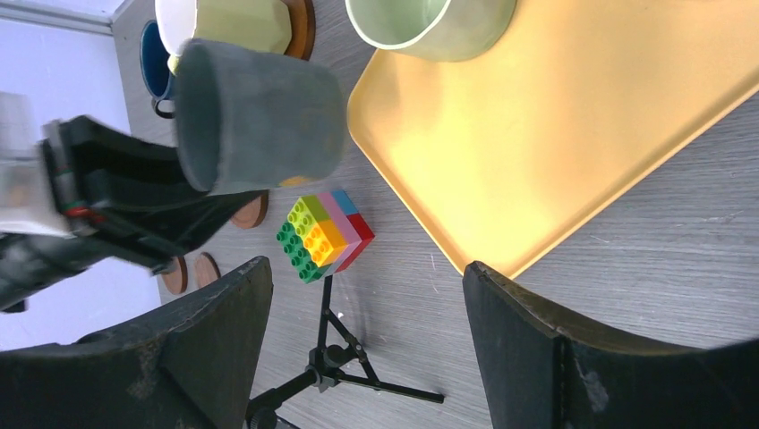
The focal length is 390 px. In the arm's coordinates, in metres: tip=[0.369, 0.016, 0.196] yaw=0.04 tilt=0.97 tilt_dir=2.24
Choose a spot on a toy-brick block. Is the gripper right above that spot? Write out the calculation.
Toy-brick block: pixel (323, 232)
Going straight down, the gripper lands at: (528, 216)
Offset right in the picture ≈ -0.169 m
Offset up in the picture ≈ -0.025 m
Picture right, in the arm's axes = (cos(yaw), sin(yaw)) = (cos(0.04), sin(0.04)) = (0.999, 0.040)
Picture up, in the arm's axes = (-sin(yaw), cos(yaw)) = (-0.040, 0.999)
Move = offset right * picture right + offset up * picture up = -0.169 * (0.999, 0.040) + (-0.025) * (-0.040, 0.999) = (-0.168, -0.032) m
Goal = tip + move = (0.369, 0.016) + (-0.168, -0.032) = (0.201, -0.016) m
Length of the move = sqrt((-0.168)^2 + (-0.032)^2) = 0.171 m
Lined up (within 0.02 m)? 0.171 >= 0.02, so no
